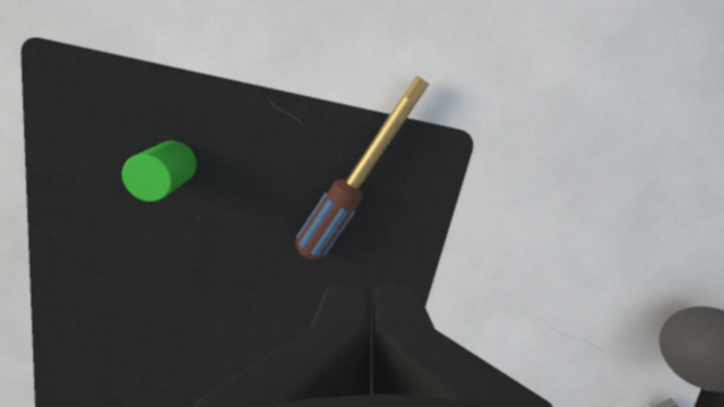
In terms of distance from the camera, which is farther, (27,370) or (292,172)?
(27,370)

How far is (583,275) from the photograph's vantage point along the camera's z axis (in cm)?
22.6

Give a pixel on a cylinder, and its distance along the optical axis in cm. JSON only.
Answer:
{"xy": [158, 171], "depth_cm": 17.9}

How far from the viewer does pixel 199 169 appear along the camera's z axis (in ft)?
0.683

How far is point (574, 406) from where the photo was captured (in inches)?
9.98

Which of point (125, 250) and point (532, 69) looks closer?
point (532, 69)

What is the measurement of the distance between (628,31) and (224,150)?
0.185 meters

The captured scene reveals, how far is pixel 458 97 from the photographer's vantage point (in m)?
0.197

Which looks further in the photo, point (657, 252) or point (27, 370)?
point (27, 370)

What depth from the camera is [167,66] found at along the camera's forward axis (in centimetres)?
19.3

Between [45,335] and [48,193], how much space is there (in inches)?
3.29

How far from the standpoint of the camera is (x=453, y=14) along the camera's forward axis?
0.608 feet

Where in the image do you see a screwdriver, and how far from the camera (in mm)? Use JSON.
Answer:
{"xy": [348, 190], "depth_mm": 196}

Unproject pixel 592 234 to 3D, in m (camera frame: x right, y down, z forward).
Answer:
(0.114, 0.015, 0.218)

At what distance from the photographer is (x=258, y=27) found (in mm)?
188

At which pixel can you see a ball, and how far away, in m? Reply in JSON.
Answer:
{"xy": [696, 346], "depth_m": 0.204}

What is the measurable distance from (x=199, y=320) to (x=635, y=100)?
240 mm

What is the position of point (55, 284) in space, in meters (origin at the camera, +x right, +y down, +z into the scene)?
(-0.160, 0.042, 0.229)

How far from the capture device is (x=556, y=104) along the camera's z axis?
0.197 meters

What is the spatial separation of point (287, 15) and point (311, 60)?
21 mm
